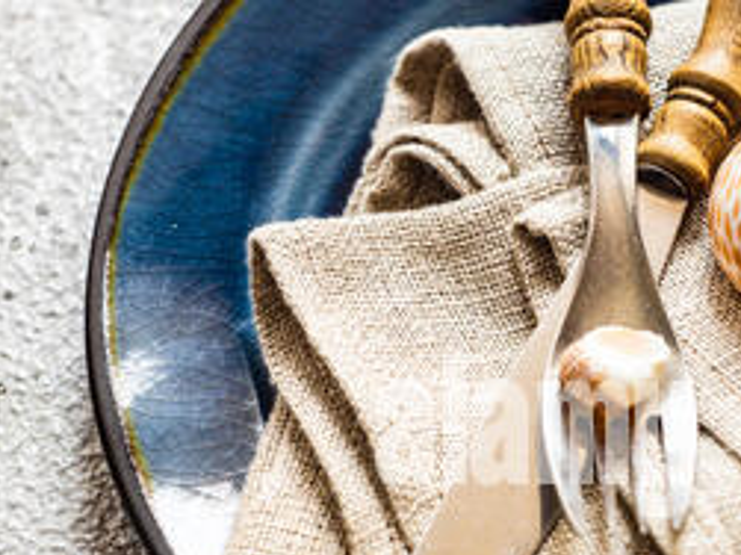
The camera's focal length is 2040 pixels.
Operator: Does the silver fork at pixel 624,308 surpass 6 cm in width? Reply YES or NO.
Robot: NO.
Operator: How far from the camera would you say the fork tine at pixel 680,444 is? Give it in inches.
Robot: Somewhere near 16.0 in.
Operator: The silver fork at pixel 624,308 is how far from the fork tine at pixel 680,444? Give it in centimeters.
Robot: About 3.3 cm.
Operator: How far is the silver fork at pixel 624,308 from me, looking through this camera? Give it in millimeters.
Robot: The silver fork at pixel 624,308 sits about 419 mm away.
